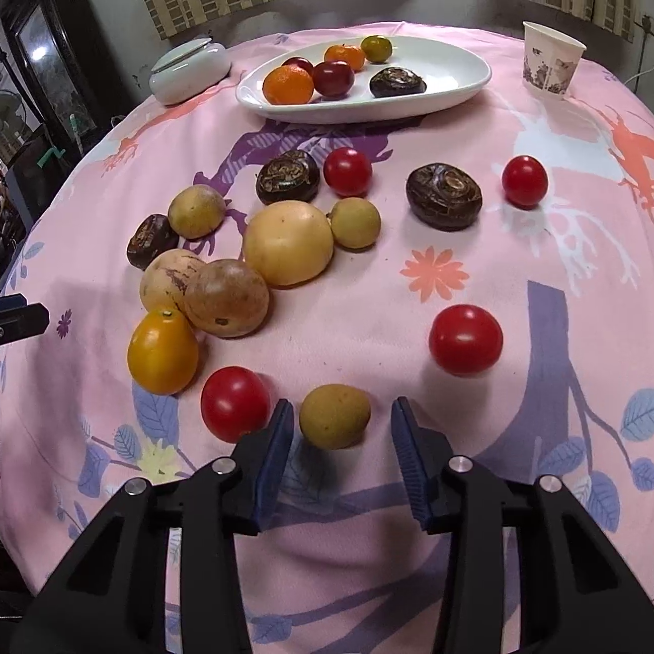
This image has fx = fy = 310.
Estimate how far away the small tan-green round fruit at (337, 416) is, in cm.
11.8
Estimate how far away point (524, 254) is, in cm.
14.4
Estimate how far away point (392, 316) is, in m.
0.14
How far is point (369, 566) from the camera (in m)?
0.10
